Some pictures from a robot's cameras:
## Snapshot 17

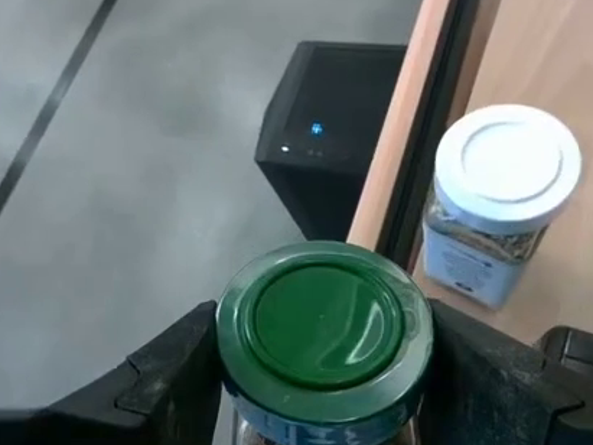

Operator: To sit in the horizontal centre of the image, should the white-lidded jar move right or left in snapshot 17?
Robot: left
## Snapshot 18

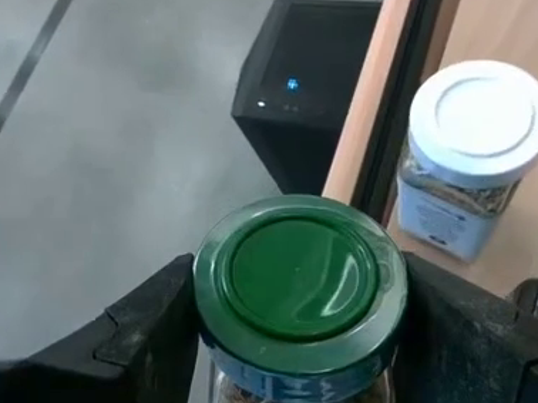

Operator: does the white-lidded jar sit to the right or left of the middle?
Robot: right
